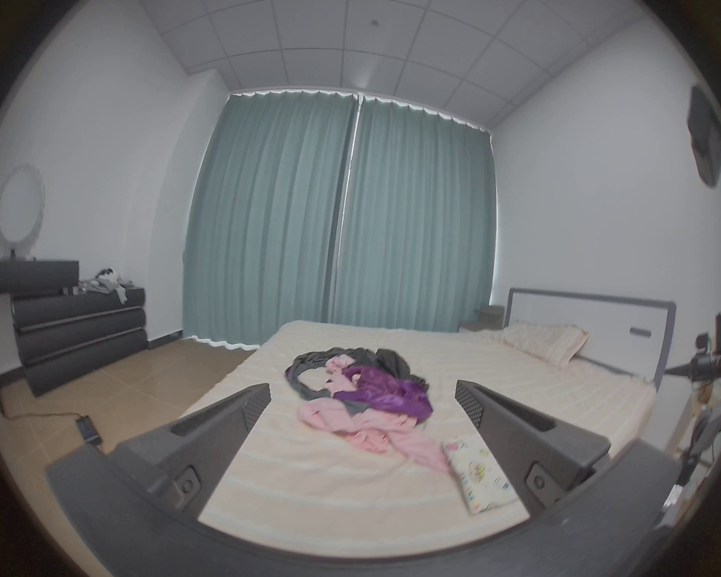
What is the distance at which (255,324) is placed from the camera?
1.726 metres

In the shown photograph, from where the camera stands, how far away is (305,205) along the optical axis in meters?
1.716

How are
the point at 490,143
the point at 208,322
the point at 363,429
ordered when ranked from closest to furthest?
the point at 363,429
the point at 208,322
the point at 490,143

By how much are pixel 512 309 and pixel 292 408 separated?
2.000 meters

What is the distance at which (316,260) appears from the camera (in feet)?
5.766

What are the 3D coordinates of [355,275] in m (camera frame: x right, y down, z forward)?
(-0.044, -0.116, 1.805)

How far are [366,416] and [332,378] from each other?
233 mm

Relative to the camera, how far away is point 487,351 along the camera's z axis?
3.601 feet

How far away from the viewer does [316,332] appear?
1255mm

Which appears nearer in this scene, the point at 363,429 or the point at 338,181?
the point at 363,429

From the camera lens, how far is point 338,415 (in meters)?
0.416

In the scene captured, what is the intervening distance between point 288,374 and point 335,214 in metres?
1.477

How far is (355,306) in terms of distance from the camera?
5.971ft

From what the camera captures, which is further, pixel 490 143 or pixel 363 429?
pixel 490 143

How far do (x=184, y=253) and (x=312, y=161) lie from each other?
62.79 inches

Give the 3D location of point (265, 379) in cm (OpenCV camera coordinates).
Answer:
(-32.2, 31.0, 59.8)

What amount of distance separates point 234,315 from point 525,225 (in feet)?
9.604

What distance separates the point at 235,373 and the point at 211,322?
1.489 m

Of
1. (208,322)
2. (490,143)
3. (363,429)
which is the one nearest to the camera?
(363,429)

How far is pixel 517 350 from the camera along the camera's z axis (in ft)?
3.676

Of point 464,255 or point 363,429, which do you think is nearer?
point 363,429

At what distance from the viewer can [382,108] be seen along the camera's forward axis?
1737mm

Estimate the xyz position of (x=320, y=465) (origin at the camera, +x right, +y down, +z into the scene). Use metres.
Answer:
(-0.080, 0.349, 0.305)
